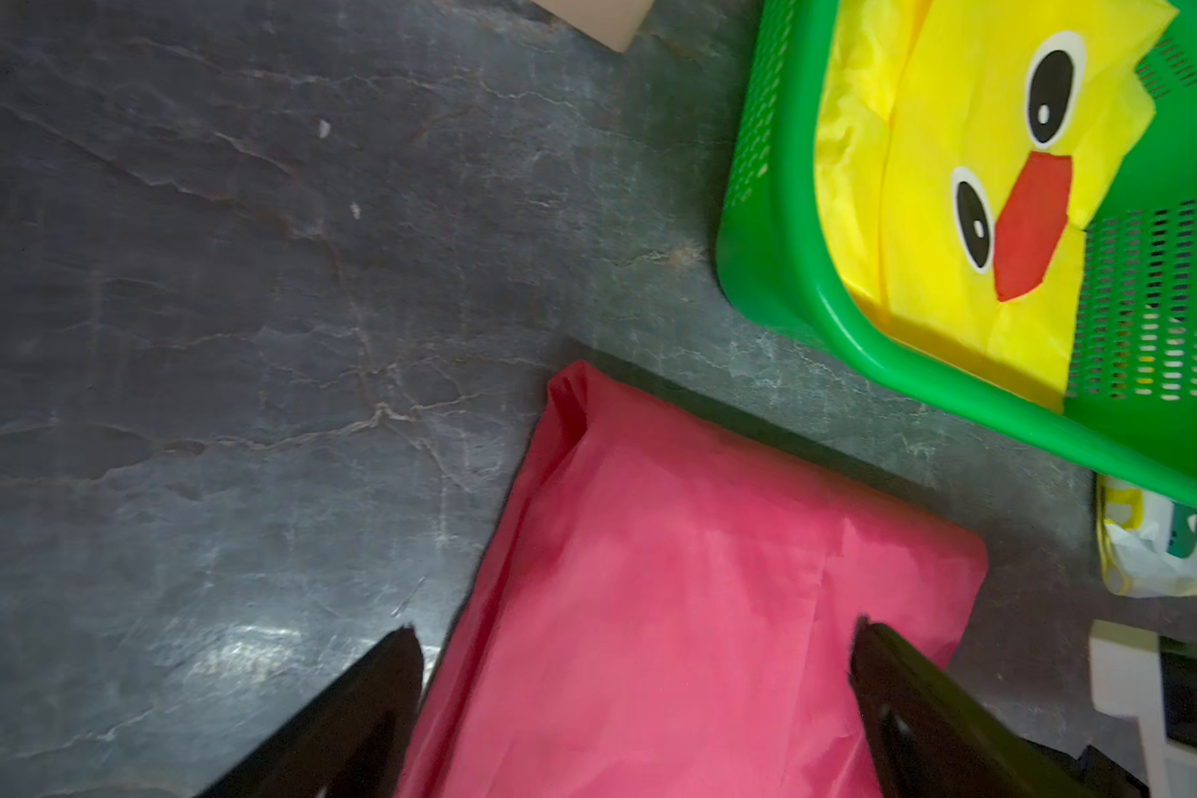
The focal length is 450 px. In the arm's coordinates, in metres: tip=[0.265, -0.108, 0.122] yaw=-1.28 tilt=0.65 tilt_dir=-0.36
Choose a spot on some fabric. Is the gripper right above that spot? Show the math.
Fabric: at (685, 570)
Going straight down, the gripper lands at: (531, 524)
Error right in the image ~ 0.051 m
Error up in the image ~ -0.013 m
Image right, in the arm's axes = (cos(yaw), sin(yaw)) = (cos(-1.28), sin(-1.28)) = (0.287, -0.958)
Image up, in the arm's axes = (-sin(yaw), cos(yaw)) = (0.958, 0.287)
Move = error right * image right + error up * image up = 0.051 * (0.287, -0.958) + (-0.013) * (0.958, 0.287) = (0.002, -0.053) m
Goal = tip + move = (0.265, -0.108) + (0.002, -0.053) = (0.267, -0.161) m
Length of the move = sqrt(0.002**2 + (-0.053)**2) = 0.053 m
Lined up (within 0.02 m)? 0.053 >= 0.02, so no
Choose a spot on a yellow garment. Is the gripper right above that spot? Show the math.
Yellow garment: at (930, 59)
Going straight down, the gripper lands at: (531, 524)
Error right in the image ~ 0.185 m
Error up in the image ~ 0.209 m
Image right, in the arm's axes = (cos(yaw), sin(yaw)) = (cos(-1.28), sin(-1.28)) = (0.287, -0.958)
Image up, in the arm's axes = (-sin(yaw), cos(yaw)) = (0.958, 0.287)
Move = error right * image right + error up * image up = 0.185 * (0.287, -0.958) + 0.209 * (0.958, 0.287) = (0.253, -0.117) m
Goal = tip + move = (0.265, -0.108) + (0.253, -0.117) = (0.518, -0.225) m
Length of the move = sqrt(0.253**2 + (-0.117)**2) = 0.279 m
Lined up (within 0.02 m)? 0.279 >= 0.02, so no
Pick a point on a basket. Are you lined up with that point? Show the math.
Basket: at (1153, 422)
Going straight down, the gripper lands at: (531, 524)
Error right in the image ~ 0.399 m
Error up in the image ~ 0.036 m
Image right, in the arm's axes = (cos(yaw), sin(yaw)) = (cos(-1.28), sin(-1.28)) = (0.287, -0.958)
Image up, in the arm's axes = (-sin(yaw), cos(yaw)) = (0.958, 0.287)
Move = error right * image right + error up * image up = 0.399 * (0.287, -0.958) + 0.036 * (0.958, 0.287) = (0.149, -0.372) m
Goal = tip + move = (0.265, -0.108) + (0.149, -0.372) = (0.414, -0.480) m
Length of the move = sqrt(0.149**2 + (-0.372)**2) = 0.401 m
Lined up (within 0.02 m)? 0.401 >= 0.02, so no
